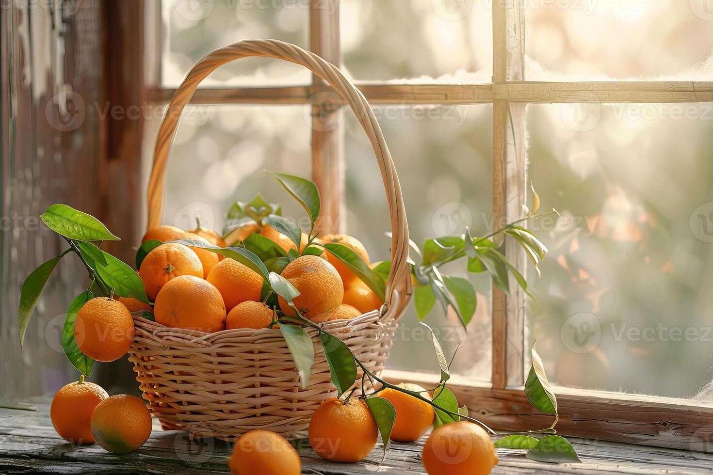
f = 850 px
camera range to the green leaf at (232, 254) (cm): 83.6
farther one between the spot at pixel (614, 236) and the curved basket handle at (362, 115): spot at pixel (614, 236)
the wicker basket at (249, 356) depth from viewpoint (cm): 83.2
camera range to the orange at (343, 430) (cm): 83.1
more distant: the spot at pixel (26, 99) or the pile of oranges at (241, 287): spot at pixel (26, 99)
